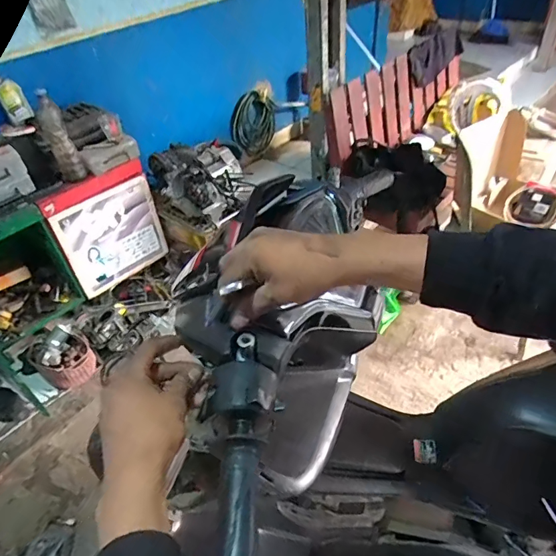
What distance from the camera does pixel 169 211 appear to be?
5.620 feet

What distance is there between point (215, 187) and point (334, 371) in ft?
3.757

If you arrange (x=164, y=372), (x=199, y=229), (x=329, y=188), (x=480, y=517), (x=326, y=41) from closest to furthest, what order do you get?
(x=164, y=372) < (x=329, y=188) < (x=480, y=517) < (x=326, y=41) < (x=199, y=229)

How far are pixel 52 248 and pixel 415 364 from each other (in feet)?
4.521

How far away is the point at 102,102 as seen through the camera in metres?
1.869

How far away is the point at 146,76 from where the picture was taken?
76.13 inches

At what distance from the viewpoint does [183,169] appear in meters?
1.566

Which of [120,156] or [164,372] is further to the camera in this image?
[120,156]

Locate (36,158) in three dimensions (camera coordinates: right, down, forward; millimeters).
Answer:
(-822, -407, 1478)

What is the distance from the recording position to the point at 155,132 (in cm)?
209.7

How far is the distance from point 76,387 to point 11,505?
15.07 inches

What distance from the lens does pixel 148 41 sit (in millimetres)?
1864

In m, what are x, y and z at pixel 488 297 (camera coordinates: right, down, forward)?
(0.163, 0.015, 0.338)

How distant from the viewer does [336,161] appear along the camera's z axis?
1749 mm

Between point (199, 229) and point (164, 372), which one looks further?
point (199, 229)

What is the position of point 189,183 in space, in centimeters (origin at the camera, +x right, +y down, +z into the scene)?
(-32.5, -34.7, 159.8)

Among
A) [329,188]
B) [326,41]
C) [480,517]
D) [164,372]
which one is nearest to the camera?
[164,372]

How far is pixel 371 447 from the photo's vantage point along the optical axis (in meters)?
0.801

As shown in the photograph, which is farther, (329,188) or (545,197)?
(545,197)

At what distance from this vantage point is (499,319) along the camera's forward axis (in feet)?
1.116

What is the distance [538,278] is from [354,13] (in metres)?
2.316

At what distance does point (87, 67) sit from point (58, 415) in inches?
53.20

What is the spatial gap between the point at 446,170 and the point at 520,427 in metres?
1.433
